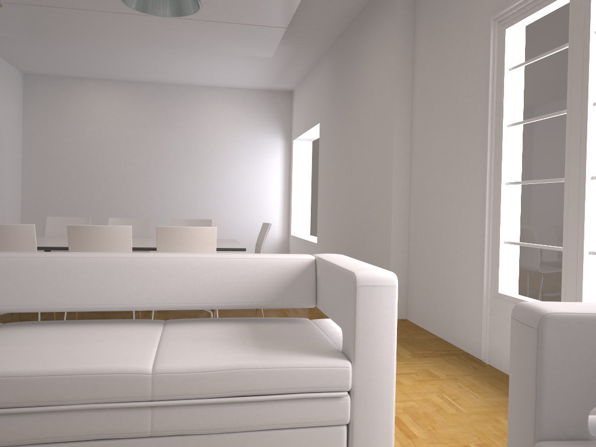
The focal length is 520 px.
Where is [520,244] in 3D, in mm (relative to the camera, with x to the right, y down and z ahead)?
(1487, 211, 3456)

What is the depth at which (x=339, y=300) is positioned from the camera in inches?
86.7

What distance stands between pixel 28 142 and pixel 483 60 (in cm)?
882

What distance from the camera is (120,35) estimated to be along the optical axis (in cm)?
687

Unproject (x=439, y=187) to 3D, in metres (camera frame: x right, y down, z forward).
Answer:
(1.24, -0.22, 4.52)

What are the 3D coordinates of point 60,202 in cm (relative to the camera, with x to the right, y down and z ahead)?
(-456, -19, 993)

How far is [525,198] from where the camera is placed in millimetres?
3420

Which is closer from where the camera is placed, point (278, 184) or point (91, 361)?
point (91, 361)

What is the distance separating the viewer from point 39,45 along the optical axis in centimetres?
795

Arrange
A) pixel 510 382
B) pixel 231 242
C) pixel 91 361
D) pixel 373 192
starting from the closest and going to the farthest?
1. pixel 510 382
2. pixel 91 361
3. pixel 231 242
4. pixel 373 192

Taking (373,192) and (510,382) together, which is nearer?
(510,382)

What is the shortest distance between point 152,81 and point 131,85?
16.8 inches

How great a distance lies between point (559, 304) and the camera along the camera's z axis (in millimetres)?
1475

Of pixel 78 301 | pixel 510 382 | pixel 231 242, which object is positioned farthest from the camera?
pixel 231 242

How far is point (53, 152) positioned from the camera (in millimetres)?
9895

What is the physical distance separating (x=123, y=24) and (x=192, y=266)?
16.3 ft

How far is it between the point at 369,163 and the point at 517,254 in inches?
102

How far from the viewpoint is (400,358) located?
150 inches

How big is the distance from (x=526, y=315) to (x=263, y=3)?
505 cm

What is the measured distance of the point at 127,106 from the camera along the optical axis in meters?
10.1

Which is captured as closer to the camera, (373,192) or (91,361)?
(91,361)

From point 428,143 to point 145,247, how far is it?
2.71 metres

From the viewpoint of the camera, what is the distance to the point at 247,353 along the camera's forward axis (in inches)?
79.9
